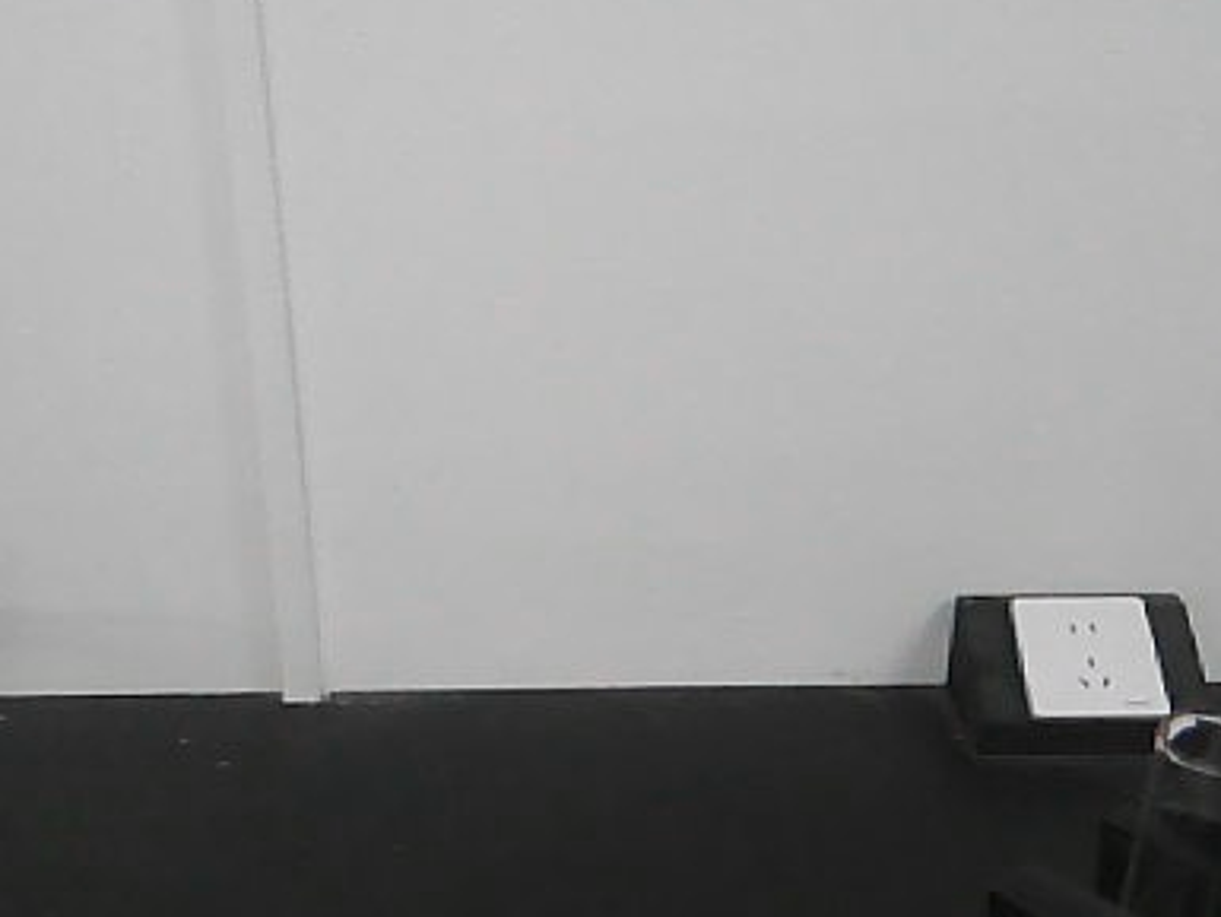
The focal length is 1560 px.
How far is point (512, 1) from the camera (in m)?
0.87
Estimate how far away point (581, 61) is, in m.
0.89
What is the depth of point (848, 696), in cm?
104.2
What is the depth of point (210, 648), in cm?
103.9
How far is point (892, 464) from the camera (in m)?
0.99
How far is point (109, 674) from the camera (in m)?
1.05
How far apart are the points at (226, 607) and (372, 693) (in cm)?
11.1
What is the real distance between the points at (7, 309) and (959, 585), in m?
0.62
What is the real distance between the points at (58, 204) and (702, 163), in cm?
38.1
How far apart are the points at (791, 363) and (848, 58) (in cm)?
18.0
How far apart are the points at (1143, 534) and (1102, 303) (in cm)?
16.2
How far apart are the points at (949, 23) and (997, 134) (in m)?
0.07
